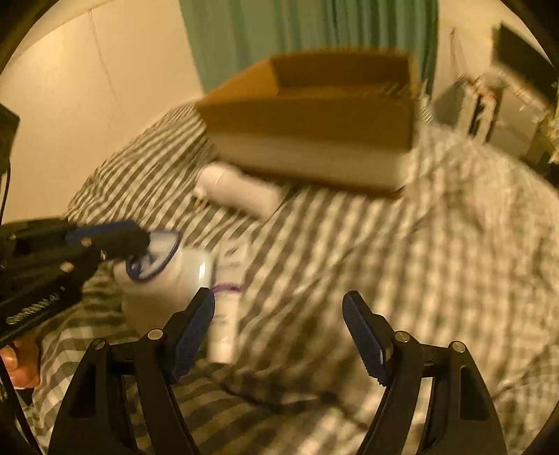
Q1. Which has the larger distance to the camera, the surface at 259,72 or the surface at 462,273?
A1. The surface at 259,72

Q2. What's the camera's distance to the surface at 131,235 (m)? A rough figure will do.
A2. Approx. 0.11 m

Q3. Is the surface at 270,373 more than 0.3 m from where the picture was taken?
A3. No

